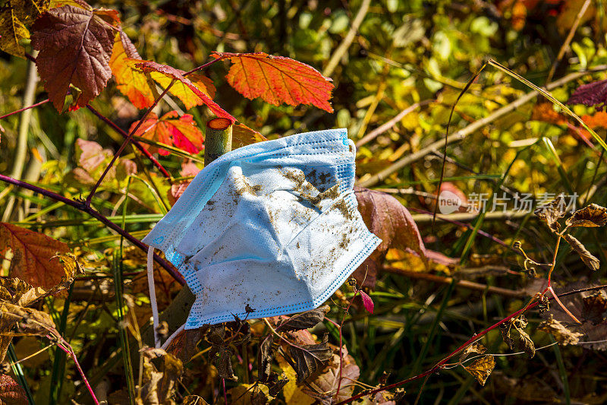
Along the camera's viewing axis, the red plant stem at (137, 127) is 535 mm out.
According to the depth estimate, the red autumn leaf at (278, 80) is 579 mm from the camera.
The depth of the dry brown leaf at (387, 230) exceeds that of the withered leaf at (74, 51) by 102 mm.
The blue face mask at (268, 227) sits 510 mm from the camera.
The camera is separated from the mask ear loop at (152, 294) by 503 mm.
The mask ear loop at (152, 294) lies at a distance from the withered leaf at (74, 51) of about 201 mm.
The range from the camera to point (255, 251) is 510 mm.
